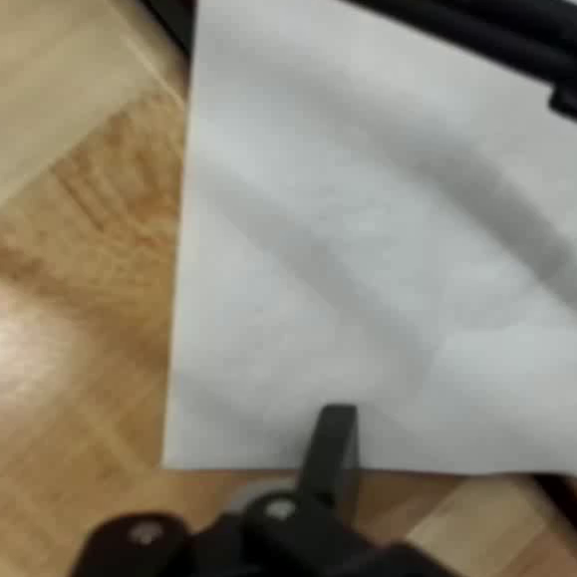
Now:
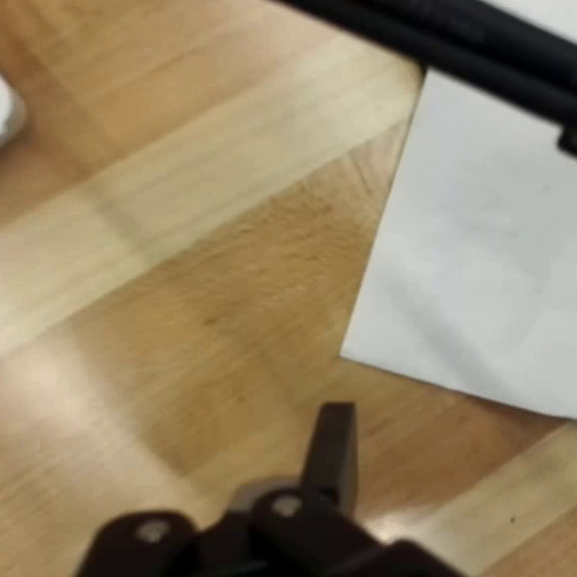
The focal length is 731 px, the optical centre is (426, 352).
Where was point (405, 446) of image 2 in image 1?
hidden
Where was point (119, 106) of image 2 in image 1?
out of view
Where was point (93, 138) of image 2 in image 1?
out of view
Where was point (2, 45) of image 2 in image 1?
out of view
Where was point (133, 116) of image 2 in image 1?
out of view
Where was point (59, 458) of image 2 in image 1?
out of view
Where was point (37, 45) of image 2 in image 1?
out of view
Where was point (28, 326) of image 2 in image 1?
out of view
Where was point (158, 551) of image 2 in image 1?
on the gripper
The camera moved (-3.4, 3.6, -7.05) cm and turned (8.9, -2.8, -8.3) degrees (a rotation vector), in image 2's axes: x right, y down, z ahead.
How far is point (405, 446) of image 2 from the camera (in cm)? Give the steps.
Match in image 1: hidden, so can't triangulate
Depth by eye ≈ 22.5 cm
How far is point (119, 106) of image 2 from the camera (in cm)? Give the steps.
Match in image 1: out of view, so can't triangulate
Depth by eye ≈ 19.0 cm
